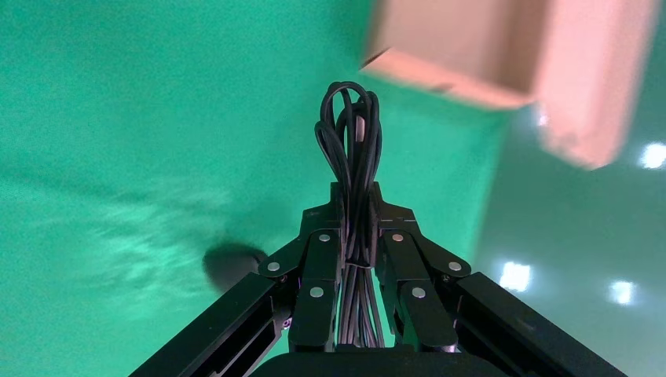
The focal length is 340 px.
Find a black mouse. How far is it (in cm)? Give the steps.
Pixel: (231, 266)
Edges: (206, 277), (254, 247)
Span in pixels = sqrt((254 - 206)^2 + (277 - 247)^2) = 57 px
True span ≈ 5.3 cm
Distance = focal length * true span / span in pixels = 340 * 5.3 / 57 = 31.6 cm
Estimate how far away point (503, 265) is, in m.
0.436
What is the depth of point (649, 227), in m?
0.504
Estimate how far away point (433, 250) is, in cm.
10.9
